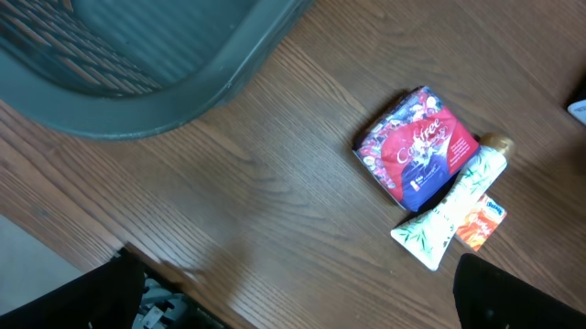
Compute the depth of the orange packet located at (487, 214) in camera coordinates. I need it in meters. Estimated at 0.425 meters.
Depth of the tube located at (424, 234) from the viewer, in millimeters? It's about 403 millimeters away.
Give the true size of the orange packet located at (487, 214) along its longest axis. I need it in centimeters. 7.4 centimeters or so.
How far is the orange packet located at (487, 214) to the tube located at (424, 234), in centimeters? I'd say 10.7 centimeters.
